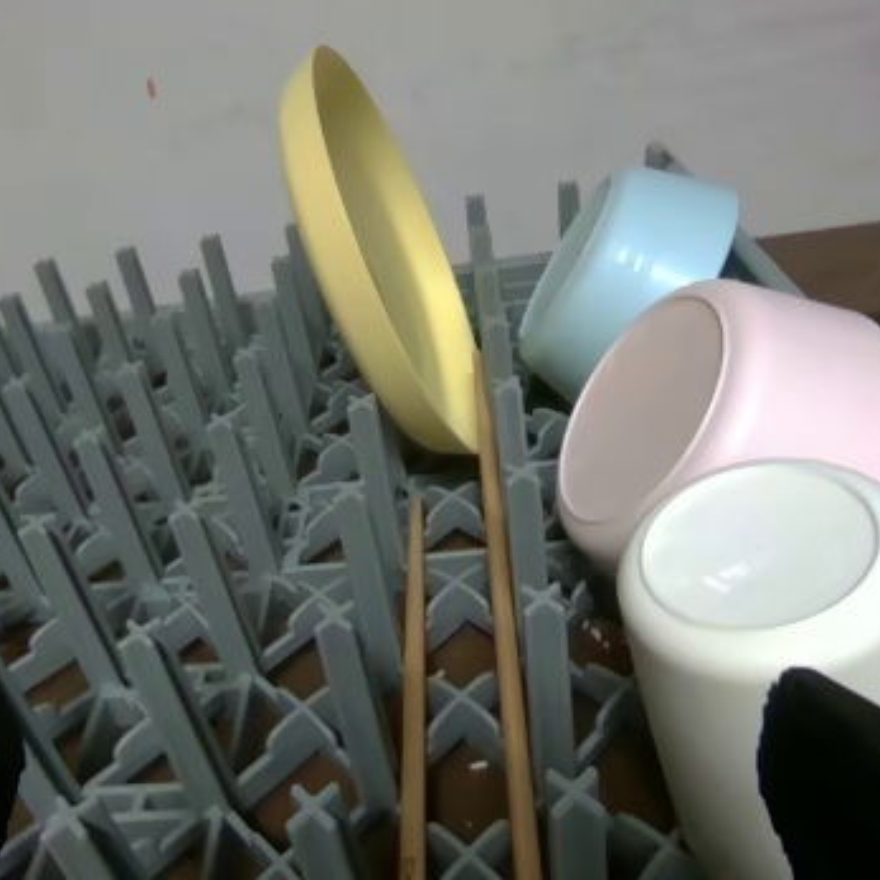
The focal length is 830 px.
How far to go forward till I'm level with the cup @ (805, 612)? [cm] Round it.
4 centimetres
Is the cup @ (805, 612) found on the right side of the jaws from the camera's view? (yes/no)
yes
